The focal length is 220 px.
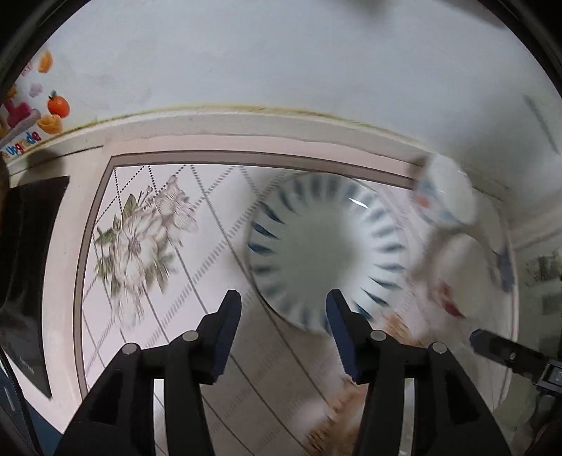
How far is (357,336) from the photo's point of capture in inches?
3.02

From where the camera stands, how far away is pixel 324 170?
27.8 centimetres

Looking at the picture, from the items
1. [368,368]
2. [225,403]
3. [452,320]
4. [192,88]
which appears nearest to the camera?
[368,368]

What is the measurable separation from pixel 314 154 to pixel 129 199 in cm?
26.1

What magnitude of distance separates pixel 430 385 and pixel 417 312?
0.237 m

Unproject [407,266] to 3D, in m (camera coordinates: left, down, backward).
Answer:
(-0.170, 0.038, -0.253)

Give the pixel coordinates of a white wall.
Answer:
(281, 52)

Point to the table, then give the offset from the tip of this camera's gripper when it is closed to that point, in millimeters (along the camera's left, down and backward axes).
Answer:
(147, 245), offset (157, -26, -85)

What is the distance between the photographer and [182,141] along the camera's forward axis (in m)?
0.261

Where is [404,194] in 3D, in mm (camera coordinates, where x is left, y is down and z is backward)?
(-191, -69, -290)

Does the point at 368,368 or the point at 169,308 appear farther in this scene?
the point at 169,308

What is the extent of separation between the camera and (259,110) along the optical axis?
24.8 centimetres

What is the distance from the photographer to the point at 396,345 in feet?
0.216

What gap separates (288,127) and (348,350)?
0.914 ft

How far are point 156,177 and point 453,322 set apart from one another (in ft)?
1.592

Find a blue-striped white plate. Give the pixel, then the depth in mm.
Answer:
[324, 253], 242 mm

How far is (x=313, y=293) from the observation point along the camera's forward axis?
8.93 inches

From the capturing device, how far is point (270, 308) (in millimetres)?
216

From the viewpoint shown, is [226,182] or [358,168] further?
[358,168]

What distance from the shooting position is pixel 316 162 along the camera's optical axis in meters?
0.280
